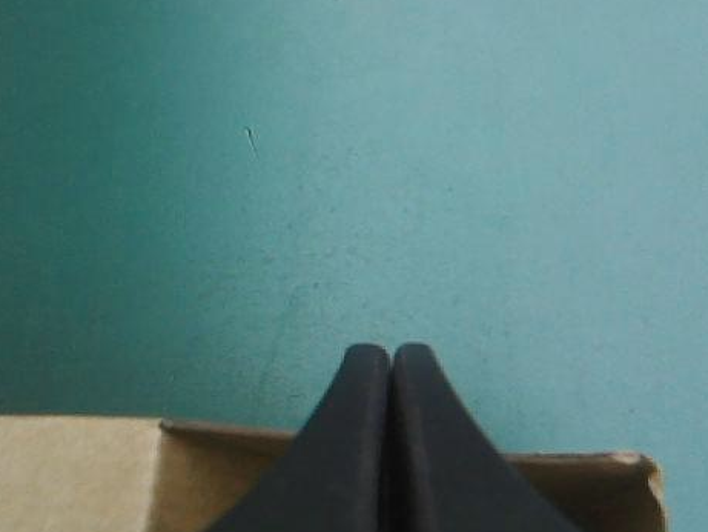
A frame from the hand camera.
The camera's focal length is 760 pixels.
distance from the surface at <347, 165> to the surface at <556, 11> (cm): 13
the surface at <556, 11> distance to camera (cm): 37
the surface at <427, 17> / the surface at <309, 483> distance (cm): 34
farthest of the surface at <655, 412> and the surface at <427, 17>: surface at <427, 17>
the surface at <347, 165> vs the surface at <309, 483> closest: surface at <309, 483>
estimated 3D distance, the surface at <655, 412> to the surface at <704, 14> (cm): 19
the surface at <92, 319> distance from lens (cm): 37
